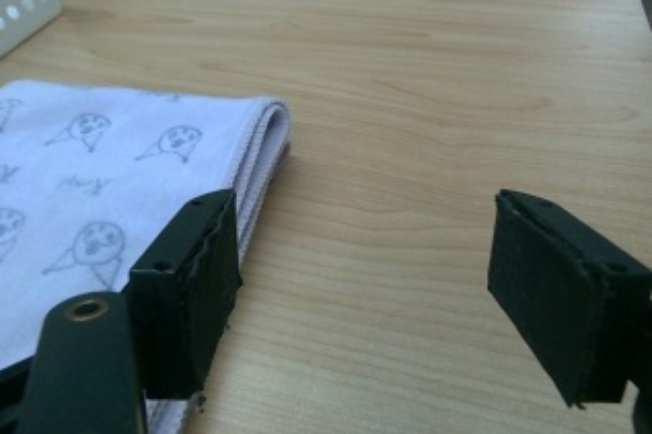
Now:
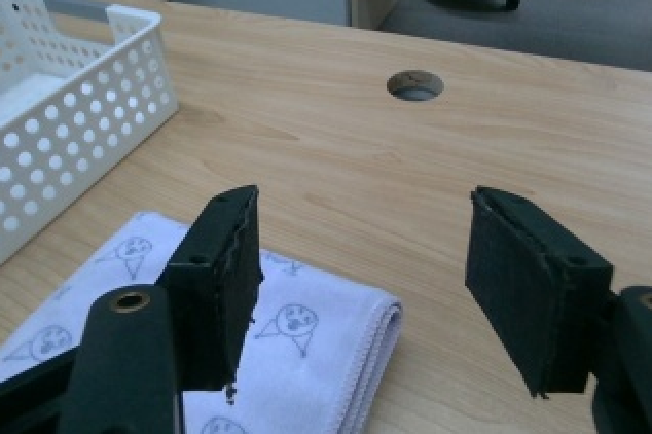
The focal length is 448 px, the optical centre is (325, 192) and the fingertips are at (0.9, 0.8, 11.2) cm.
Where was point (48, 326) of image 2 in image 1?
out of view
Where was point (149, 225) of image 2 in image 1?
[19, 88]
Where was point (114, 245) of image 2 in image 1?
out of view
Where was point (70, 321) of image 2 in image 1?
out of view
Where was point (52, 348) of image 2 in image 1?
out of view
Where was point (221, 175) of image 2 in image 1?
[111, 59]
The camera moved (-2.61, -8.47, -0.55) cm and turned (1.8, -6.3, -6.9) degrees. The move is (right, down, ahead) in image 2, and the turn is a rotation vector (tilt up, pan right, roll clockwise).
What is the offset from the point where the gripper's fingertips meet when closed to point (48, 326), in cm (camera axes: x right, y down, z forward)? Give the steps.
In image 1: out of view, so can't triangulate
Depth by eye ~ 22.0 cm
Right of the camera = (x - centre x) * depth / focal length = (48 - 325) * 22.0 / 448 = -13.6 cm
Down from the camera = (y - centre y) * depth / focal length = (326 - 192) * 22.0 / 448 = 6.6 cm
From the fingertips = (right, down, depth) - fingertips = (-13.6, 6.6, 22.0) - (0.9, 0.8, 11.2) = (-14.5, 5.8, 10.8) cm
If I closed now, would that point be between the fingertips? no
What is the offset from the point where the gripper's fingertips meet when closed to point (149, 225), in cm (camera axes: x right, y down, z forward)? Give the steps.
In image 1: (19, 88)
Lens distortion: small
Corrected for the turn = (19, 88) rotated by (-1.8, 6.3, 6.9) degrees = (101, 78)
Parallax in y = 78 - 225 = -147 px
Pixels from centre = 78 - 192 = -114 px
Depth = (focal length * move down - pixels from centre * move ahead) / parallax = (448 * (-8.47) - (-114) * (-0.55)) / (-147) = (-3794.56 - 62.7) / (-147) = -3857.26 / (-147) = 26.2 cm
Right of the camera = (x - centre x) * depth / focal length = (149 - 325) * 26.2 / 448 = -10.3 cm
Down from the camera = (y - centre y) * depth / focal length = (225 - 192) * 26.2 / 448 = 1.9 cm
From the fingertips = (right, down, depth) - fingertips = (-10.3, 1.9, 26.2) - (0.9, 0.8, 11.2) = (-11.2, 1.1, 15.0) cm
If I closed now, would that point be between the fingertips? no
